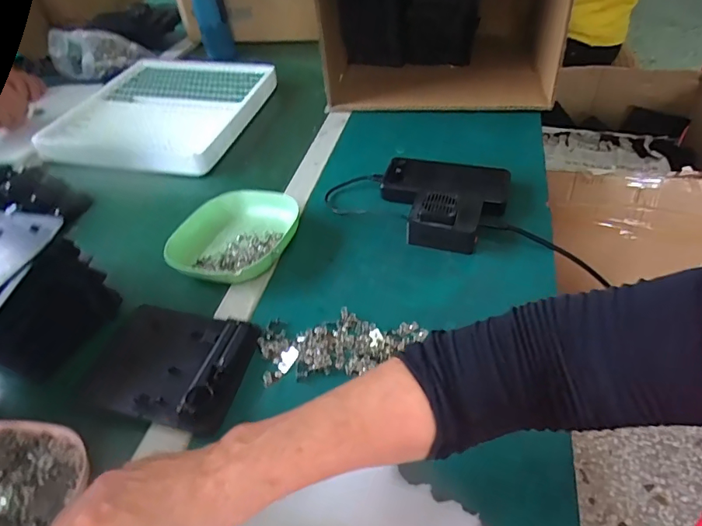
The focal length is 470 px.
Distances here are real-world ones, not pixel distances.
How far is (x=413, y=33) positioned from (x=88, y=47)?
23.65 inches

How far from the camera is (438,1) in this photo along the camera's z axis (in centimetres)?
79.1

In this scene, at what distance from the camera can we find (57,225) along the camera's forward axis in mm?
445

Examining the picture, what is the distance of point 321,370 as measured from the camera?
0.427 m

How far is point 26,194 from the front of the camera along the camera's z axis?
0.614 meters

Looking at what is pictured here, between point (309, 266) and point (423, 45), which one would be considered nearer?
point (309, 266)

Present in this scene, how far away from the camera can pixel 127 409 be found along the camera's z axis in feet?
1.328

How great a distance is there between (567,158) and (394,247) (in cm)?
84.7

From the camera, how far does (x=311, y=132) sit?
0.765 meters

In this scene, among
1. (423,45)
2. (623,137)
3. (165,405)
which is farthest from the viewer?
(623,137)

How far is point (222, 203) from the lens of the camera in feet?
1.970

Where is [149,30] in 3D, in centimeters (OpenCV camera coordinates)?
(-44.3, -51.1, 105.5)

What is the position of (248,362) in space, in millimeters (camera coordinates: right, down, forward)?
(-93, 90, 430)

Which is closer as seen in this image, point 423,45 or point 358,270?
point 358,270

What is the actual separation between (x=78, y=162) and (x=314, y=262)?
436mm

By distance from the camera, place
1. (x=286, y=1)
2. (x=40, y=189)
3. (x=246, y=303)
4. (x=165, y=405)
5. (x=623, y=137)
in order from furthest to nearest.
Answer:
(x=623, y=137) → (x=286, y=1) → (x=40, y=189) → (x=246, y=303) → (x=165, y=405)

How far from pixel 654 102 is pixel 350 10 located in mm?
875

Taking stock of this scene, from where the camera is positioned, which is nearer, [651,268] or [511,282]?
[511,282]

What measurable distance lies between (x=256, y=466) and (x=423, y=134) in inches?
21.78

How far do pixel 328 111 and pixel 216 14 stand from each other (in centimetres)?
35.8

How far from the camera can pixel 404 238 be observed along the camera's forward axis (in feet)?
1.773

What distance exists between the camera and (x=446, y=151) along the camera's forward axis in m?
0.657

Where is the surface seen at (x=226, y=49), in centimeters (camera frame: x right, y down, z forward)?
(-25.6, -44.1, 98.5)
